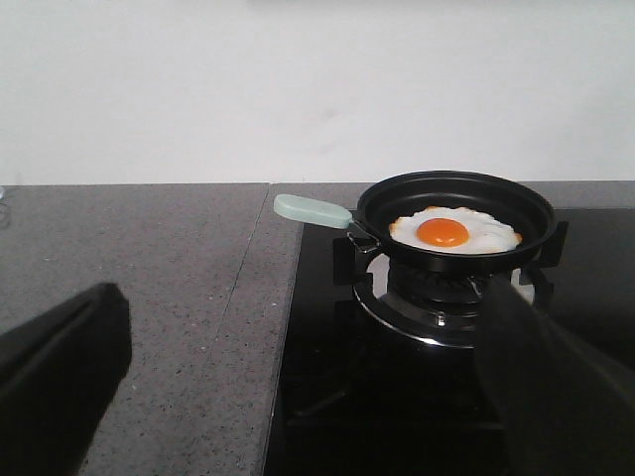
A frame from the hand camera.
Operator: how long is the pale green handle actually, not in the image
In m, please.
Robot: ~0.06 m
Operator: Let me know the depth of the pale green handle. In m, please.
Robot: ~0.38 m
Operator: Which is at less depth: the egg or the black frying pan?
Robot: The egg
